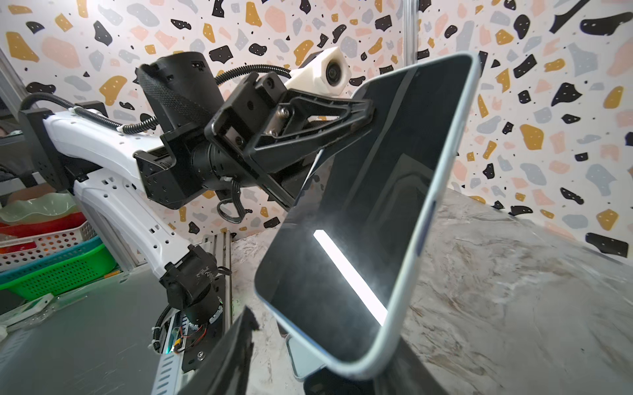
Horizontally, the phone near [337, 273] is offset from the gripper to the right.
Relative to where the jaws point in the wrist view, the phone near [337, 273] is 0.022 metres up.
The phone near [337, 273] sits 0.088 metres from the camera.
